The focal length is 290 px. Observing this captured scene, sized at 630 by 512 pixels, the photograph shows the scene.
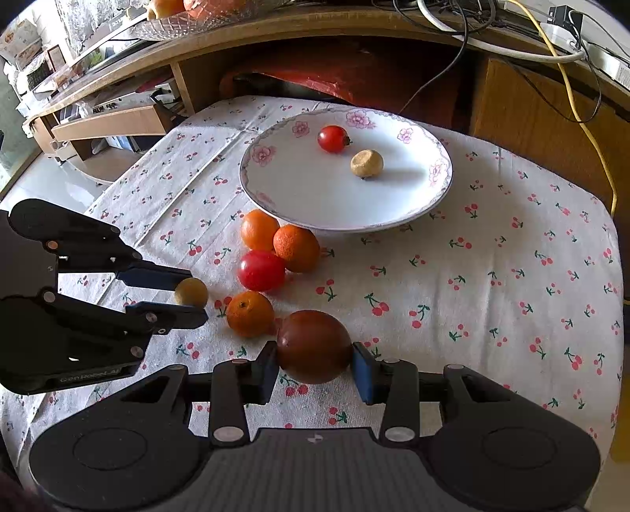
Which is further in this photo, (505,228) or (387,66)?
(387,66)

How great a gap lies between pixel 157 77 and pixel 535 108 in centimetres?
57.1

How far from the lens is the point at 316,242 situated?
19.9cm

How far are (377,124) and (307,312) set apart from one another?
0.236 m

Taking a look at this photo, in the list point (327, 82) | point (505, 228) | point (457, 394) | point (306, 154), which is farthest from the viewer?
point (327, 82)

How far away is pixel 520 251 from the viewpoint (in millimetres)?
199

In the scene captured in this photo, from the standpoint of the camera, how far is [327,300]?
202mm

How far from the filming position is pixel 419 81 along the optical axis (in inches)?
13.99

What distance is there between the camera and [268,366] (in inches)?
4.36

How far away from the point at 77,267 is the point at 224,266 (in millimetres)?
116

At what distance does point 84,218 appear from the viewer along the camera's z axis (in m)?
0.149

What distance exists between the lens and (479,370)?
0.520ft

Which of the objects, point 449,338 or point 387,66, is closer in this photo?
point 449,338

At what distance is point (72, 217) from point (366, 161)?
23.4 centimetres

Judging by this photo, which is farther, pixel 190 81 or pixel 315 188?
pixel 190 81

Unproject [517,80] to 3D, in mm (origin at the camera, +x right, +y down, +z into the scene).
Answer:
(199, -196, 186)

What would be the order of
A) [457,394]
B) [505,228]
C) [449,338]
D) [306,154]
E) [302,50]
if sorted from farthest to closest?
[302,50] > [306,154] > [505,228] > [449,338] > [457,394]

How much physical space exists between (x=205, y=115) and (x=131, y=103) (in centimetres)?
19.5

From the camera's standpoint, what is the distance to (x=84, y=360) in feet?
0.322

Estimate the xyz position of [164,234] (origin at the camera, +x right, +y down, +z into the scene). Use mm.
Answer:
(-145, -42, 251)

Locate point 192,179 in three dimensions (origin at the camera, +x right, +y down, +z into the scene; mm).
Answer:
(-137, -109, 291)

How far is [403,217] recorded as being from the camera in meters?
0.209

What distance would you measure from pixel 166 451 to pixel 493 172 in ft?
1.048
